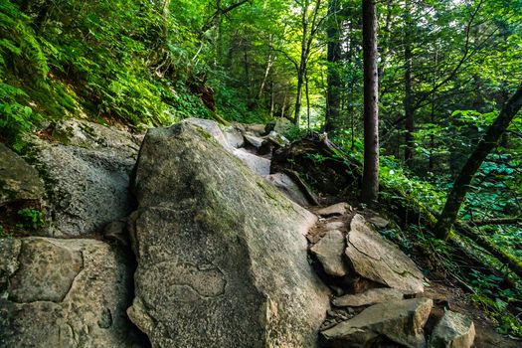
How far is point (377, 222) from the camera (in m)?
4.97
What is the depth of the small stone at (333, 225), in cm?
455.9
